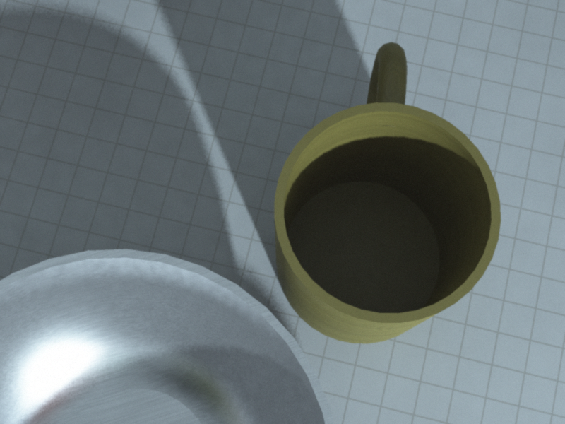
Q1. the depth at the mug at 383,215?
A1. 34.2 cm

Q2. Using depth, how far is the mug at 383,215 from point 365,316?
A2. 10.2 cm

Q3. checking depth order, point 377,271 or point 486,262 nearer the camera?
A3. point 486,262

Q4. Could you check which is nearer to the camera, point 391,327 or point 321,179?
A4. point 391,327

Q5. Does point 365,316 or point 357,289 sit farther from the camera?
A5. point 357,289

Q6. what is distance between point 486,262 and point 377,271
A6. 9.0 cm

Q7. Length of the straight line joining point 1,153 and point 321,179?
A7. 14.2 cm

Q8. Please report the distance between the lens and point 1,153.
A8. 35.2 cm

